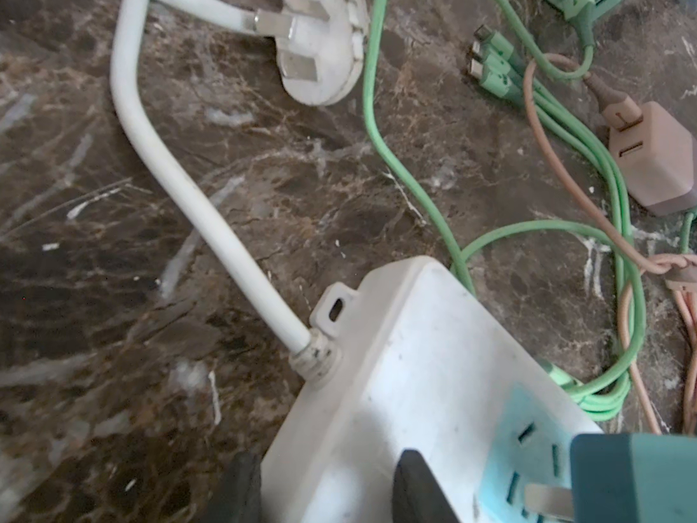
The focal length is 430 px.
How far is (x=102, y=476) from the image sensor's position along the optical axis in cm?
9.7

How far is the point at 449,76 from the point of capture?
188 millimetres

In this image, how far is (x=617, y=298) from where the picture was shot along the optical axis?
0.722ft

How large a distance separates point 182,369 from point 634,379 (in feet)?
0.621

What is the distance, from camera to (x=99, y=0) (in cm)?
11.3

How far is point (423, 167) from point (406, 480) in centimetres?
11.3

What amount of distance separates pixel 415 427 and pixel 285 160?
0.083 metres

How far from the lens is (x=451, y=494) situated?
109 mm

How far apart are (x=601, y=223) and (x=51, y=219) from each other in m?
0.187

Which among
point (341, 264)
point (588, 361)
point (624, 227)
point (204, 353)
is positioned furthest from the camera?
point (624, 227)

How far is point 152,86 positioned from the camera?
0.117m

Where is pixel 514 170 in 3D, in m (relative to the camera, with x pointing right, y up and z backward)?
(0.076, 0.040, -0.199)

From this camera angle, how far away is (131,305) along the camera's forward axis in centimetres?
10.5

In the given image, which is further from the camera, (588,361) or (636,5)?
(636,5)

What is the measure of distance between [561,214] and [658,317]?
84mm

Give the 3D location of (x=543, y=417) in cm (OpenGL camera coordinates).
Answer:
(5.6, -4.2, -13.0)

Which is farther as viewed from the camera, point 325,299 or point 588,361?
point 588,361

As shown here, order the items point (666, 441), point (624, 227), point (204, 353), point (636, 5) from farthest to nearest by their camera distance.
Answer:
point (636, 5) > point (624, 227) > point (204, 353) > point (666, 441)

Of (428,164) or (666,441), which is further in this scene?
(428,164)

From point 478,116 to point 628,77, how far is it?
0.163m

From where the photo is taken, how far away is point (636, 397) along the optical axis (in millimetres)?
214

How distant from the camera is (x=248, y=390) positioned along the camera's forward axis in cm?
11.7

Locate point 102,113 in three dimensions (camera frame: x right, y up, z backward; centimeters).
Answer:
(-6.6, 3.7, -10.9)
